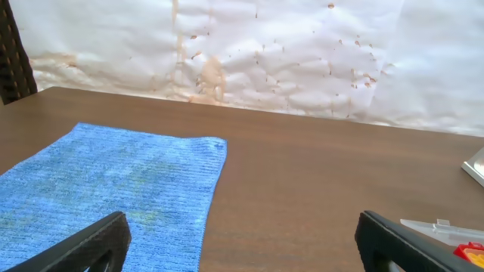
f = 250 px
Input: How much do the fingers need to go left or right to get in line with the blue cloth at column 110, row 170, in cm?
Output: left: 20.9
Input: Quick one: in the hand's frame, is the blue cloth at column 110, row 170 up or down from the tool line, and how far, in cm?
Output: down: 13.8
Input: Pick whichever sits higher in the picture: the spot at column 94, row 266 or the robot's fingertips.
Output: the robot's fingertips
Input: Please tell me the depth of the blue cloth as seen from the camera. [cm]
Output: 37.3
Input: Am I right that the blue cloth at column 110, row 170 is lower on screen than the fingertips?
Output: no
